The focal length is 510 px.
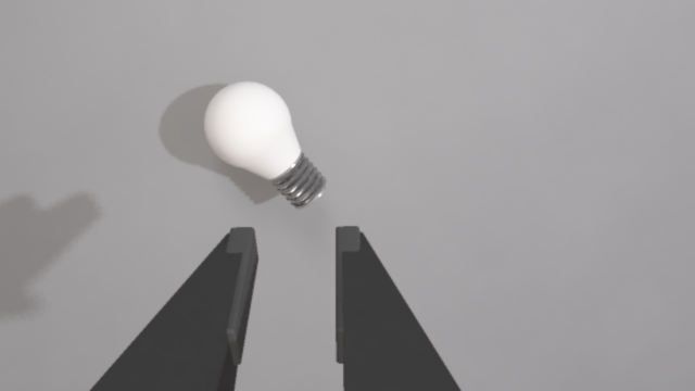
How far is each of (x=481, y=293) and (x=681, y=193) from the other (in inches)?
4.52

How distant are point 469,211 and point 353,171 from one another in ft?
0.20

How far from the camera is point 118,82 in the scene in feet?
0.61

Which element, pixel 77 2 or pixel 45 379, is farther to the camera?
pixel 45 379

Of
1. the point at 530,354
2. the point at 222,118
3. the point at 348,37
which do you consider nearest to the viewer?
the point at 222,118

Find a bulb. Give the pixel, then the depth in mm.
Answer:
[262,140], 173 mm

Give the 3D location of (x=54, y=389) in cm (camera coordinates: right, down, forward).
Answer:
(-12.7, 8.4, 22.4)

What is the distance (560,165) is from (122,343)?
0.698 feet

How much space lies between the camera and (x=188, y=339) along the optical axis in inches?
3.46

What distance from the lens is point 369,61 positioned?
20.2 cm

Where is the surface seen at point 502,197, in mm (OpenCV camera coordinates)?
(72, 1, 239)

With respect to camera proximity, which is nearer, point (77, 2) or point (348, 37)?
point (77, 2)

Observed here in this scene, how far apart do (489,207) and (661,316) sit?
0.14 metres

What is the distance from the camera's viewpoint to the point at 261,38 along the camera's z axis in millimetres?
190

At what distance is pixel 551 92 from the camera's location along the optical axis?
0.23m

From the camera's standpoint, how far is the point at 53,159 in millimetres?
189

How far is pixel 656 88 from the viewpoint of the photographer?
23.6 cm

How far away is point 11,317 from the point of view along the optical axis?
0.21 meters
